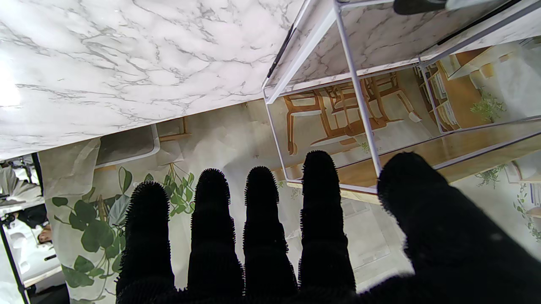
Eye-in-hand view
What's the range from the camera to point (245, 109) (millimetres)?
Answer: roughly 779 mm
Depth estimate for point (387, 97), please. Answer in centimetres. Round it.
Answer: roughly 96 cm
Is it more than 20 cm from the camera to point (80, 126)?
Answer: yes
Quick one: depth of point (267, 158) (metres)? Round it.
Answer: roughly 0.78 m
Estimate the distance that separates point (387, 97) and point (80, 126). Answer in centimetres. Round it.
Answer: roughly 101 cm
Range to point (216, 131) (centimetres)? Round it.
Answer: roughly 73 cm
